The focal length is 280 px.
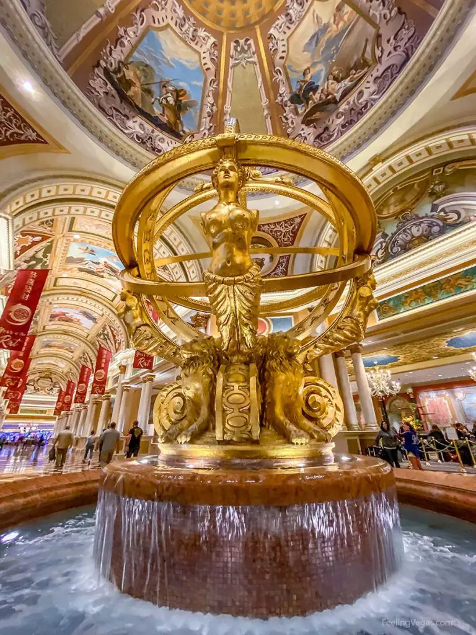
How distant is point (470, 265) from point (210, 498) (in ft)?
26.4

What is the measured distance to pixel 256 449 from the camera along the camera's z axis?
1686mm

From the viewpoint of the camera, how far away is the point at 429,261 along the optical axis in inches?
293

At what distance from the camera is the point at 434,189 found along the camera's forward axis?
276 inches

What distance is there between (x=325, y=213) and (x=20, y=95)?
630 cm

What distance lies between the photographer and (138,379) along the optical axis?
1356 centimetres

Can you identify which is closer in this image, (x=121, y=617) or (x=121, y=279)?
(x=121, y=617)

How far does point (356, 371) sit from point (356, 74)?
777 centimetres

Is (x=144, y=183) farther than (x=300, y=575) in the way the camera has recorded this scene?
Yes

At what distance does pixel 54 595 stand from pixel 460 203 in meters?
9.31

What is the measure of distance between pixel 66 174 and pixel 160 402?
6.82 m

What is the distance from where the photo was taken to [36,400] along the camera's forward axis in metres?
34.6

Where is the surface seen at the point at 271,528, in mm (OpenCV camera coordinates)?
(134, 852, 1148)

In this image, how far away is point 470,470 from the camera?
7098mm

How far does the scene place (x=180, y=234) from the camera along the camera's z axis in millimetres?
8695

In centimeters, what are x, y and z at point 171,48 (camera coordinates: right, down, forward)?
(-181, -736, 777)

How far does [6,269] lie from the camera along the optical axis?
5.75 metres

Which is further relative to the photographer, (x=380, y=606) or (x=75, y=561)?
(x=75, y=561)

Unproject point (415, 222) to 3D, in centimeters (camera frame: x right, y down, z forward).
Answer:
(481, -258, 769)

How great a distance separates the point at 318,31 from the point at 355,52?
1420mm

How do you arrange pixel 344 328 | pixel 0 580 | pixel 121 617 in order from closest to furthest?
pixel 121 617 → pixel 0 580 → pixel 344 328

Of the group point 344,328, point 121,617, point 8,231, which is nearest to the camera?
point 121,617

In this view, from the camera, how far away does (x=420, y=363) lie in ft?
48.1
